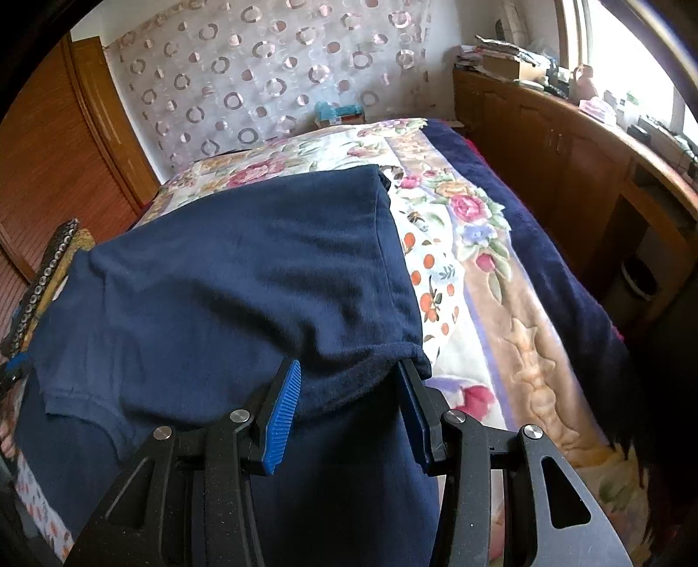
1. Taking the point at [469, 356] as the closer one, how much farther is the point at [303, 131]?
about 1.40 metres
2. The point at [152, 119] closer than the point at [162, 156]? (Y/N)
Y
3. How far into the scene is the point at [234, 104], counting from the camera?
about 1.48 metres
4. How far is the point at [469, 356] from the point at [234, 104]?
about 2.10 metres
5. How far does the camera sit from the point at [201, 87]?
about 1.31 metres
